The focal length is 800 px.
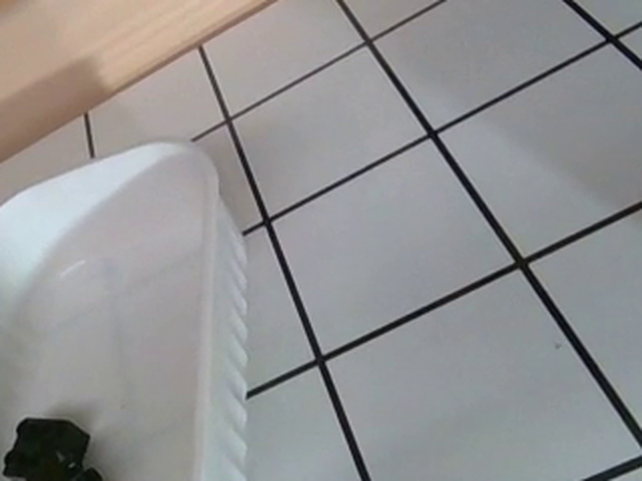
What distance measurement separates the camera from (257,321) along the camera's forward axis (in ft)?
1.319

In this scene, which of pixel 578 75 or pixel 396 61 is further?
pixel 396 61

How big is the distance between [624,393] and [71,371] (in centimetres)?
27.4

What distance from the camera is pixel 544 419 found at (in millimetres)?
321

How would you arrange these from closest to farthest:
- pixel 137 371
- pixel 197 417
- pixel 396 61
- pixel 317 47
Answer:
1. pixel 197 417
2. pixel 137 371
3. pixel 396 61
4. pixel 317 47

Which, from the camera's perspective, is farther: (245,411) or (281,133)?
(281,133)

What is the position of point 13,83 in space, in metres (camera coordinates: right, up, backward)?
(-0.226, 0.117, -0.561)

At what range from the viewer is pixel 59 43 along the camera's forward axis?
1.815ft

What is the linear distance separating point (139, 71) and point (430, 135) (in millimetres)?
256

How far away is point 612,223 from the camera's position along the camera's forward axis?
364mm

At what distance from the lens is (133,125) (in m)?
0.549

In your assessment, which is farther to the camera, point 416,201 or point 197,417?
point 416,201

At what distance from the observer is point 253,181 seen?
0.467 m

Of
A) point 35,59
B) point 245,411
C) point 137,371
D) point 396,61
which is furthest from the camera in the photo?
point 35,59

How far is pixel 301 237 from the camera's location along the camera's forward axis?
426mm

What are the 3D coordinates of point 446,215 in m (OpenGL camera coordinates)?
(0.060, 0.012, -0.400)

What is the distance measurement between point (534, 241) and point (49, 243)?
26.7 centimetres

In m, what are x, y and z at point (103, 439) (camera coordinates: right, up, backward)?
(-0.110, -0.101, -0.387)

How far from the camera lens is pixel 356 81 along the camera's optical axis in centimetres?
48.7

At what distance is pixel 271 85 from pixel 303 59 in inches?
1.05

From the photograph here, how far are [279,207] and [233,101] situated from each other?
4.38 inches

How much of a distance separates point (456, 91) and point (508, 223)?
0.099 metres

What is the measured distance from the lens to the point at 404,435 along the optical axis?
33.7 cm
